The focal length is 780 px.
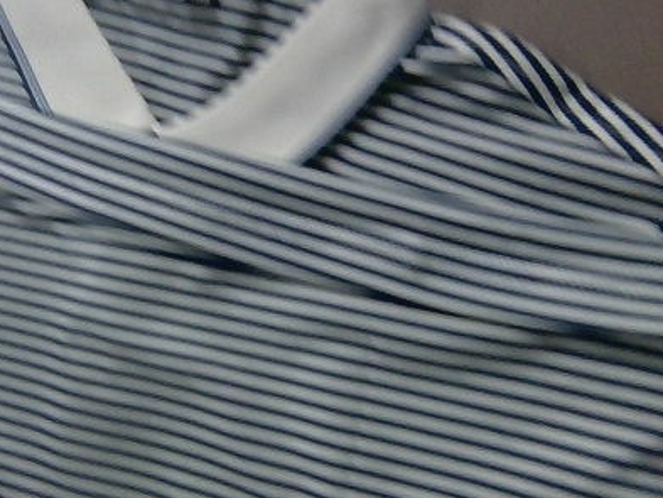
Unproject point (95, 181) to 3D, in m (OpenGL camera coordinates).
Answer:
(-0.097, 0.028, -0.314)

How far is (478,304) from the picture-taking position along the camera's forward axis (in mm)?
282

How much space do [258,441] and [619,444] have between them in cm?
12.8

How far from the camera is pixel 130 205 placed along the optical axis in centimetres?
31.0

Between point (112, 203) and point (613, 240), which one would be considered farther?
point (112, 203)

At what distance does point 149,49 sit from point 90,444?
167mm

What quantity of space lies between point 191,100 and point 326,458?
0.154 meters

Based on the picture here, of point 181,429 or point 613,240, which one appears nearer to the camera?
point 613,240

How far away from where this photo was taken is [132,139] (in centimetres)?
31.6

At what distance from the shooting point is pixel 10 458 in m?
0.318

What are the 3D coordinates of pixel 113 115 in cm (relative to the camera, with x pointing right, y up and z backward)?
(-9.1, 5.6, -32.2)

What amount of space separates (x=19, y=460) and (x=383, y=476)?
0.153m

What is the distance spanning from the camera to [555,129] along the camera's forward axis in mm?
289

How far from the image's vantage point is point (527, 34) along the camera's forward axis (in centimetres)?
29.6

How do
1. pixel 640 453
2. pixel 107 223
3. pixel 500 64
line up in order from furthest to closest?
pixel 107 223, pixel 500 64, pixel 640 453

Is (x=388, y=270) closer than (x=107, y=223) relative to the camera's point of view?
Yes

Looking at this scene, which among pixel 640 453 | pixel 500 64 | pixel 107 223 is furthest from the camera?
pixel 107 223

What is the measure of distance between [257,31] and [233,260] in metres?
0.094

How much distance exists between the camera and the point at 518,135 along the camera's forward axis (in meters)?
0.292

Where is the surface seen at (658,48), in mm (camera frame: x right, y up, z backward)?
(114, 70, -286)

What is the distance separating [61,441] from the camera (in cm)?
31.3

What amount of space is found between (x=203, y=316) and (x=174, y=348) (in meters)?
0.017

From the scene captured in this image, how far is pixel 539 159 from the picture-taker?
0.946 ft
